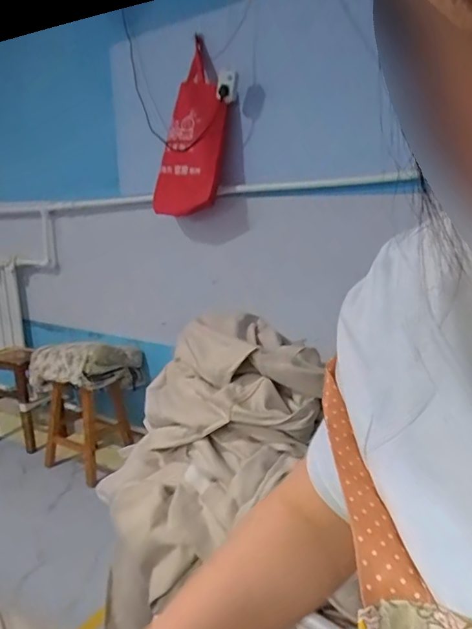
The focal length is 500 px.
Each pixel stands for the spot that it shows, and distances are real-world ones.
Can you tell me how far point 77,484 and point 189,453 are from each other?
1162mm

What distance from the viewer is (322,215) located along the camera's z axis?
176.4 cm

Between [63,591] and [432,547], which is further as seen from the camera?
[63,591]

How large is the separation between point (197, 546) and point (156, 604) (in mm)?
108

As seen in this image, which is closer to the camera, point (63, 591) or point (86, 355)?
point (63, 591)

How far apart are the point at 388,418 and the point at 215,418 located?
2.070 ft

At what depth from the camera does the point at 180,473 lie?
908 mm

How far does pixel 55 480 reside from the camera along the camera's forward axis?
1.887 meters

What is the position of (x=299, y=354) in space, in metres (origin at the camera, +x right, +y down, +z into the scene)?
(0.103, 0.065, 0.808)

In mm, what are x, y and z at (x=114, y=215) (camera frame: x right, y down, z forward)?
(-470, -385, 1929)

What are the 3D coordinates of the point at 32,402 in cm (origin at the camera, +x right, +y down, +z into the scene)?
(-88.7, 38.1, 216.3)

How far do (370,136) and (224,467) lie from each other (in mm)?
1503

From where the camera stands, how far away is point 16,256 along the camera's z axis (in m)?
2.269

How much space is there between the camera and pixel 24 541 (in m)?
1.539

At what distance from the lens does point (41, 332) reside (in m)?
2.454

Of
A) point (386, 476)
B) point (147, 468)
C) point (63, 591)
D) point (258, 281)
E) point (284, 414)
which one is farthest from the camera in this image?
point (258, 281)

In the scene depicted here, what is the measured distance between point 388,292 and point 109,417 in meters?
1.929

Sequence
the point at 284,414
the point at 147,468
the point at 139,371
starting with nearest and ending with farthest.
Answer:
the point at 284,414
the point at 147,468
the point at 139,371

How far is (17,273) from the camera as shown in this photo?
90.82 inches

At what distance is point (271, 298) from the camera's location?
5.676ft

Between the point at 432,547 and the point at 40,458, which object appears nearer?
the point at 432,547

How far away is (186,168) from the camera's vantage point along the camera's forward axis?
1.631 meters

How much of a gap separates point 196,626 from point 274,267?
56.89 inches
